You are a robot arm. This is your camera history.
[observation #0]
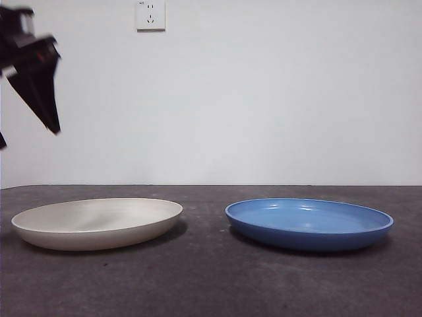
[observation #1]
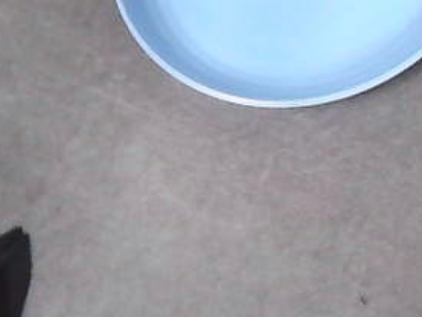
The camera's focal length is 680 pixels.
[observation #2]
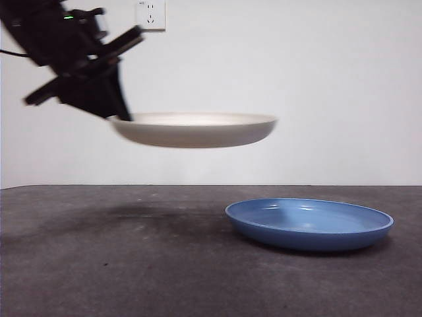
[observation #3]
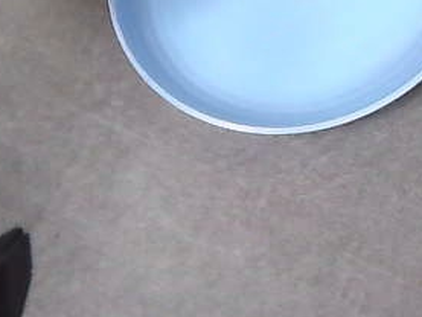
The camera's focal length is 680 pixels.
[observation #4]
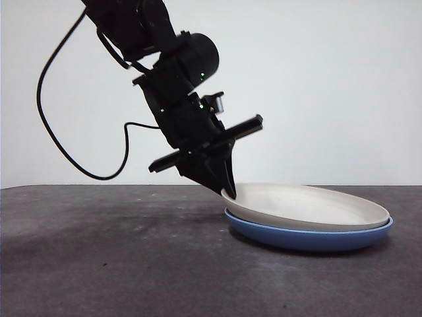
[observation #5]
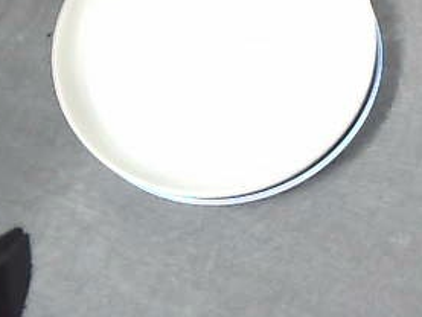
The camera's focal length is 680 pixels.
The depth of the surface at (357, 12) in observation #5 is 43 cm.
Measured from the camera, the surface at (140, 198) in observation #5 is 43 cm away.
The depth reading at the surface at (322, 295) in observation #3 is 33 cm.
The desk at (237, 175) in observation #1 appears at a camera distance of 35 cm.
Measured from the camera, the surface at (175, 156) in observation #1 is 36 cm away.
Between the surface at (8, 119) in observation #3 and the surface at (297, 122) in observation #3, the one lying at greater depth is the surface at (8, 119) in observation #3.
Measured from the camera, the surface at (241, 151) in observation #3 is 35 cm away.
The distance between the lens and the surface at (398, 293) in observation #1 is 31 cm.
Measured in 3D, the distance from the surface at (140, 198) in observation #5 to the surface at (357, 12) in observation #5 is 18 cm.
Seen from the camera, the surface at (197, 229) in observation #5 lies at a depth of 42 cm.
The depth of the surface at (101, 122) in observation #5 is 44 cm.
